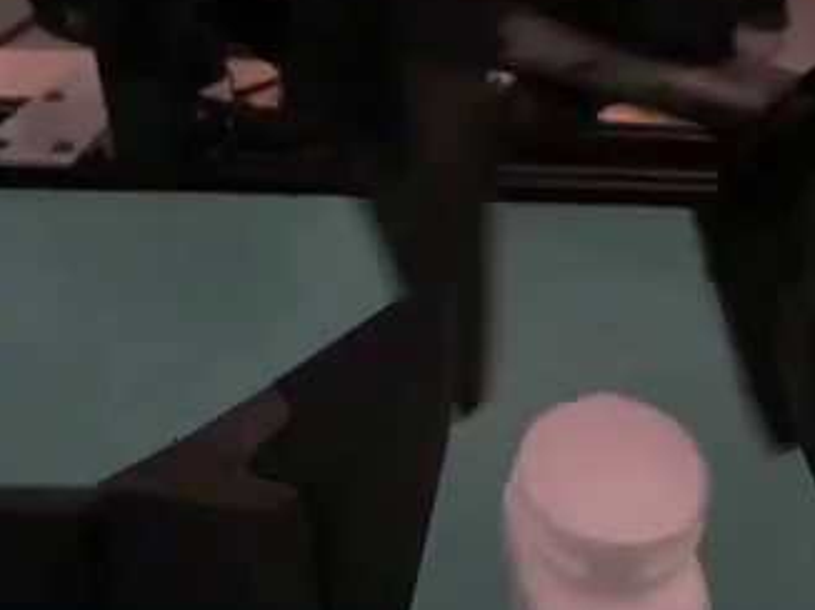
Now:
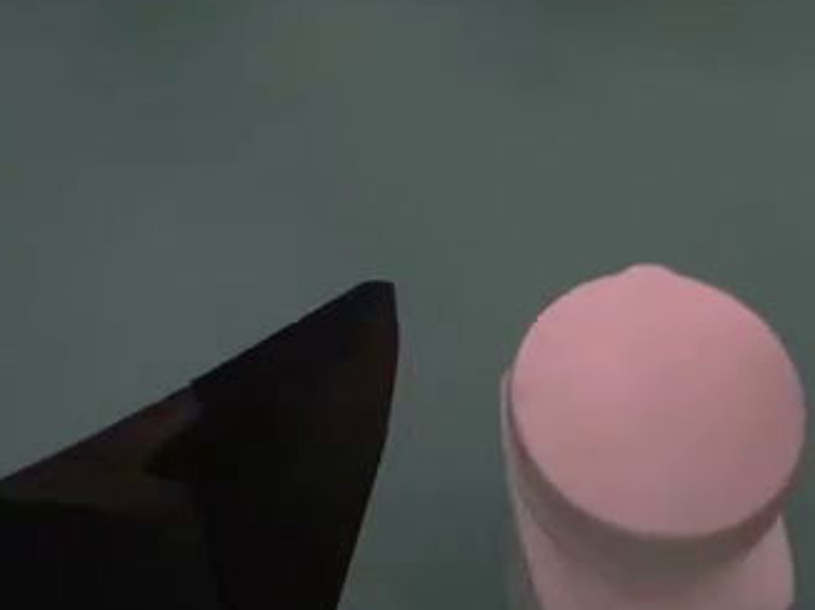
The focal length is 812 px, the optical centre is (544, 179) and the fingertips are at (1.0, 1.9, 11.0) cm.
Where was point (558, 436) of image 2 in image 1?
[547, 481]
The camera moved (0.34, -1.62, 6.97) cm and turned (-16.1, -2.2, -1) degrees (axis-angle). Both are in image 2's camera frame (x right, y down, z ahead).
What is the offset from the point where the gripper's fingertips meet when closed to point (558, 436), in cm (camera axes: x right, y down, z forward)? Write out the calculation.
In image 1: (547, 481)
Lens distortion: small
Without the rotation = (547, 481) rotated by (16.1, 2.2, 1) degrees = (574, 240)
Shift in y = 240 − 436 = -196 px
Pixels from centre = 240 − 179 = 61 px
Depth = (focal length × move down − pixels from centre × move ahead) ÷ shift = (812 × (-1.62) − 61 × 6.97) ÷ (-196) = (-1315.44 − 425.17) ÷ (-196) = -1740.61 ÷ (-196) = 8.9 cm
Right of the camera = (x − centre x) × depth ÷ focal length = (558 − 544) × 8.9 ÷ 812 = 0.2 cm
Down from the camera = (y − centre y) × depth ÷ focal length = (436 − 179) × 8.9 ÷ 812 = 2.8 cm
From the fingertips = (right, down, depth) − fingertips = (0.2, 2.8, 8.9) − (1.0, 1.9, 11.0) = (-0.8, 0.9, -2.1) cm
Between the fingers? yes
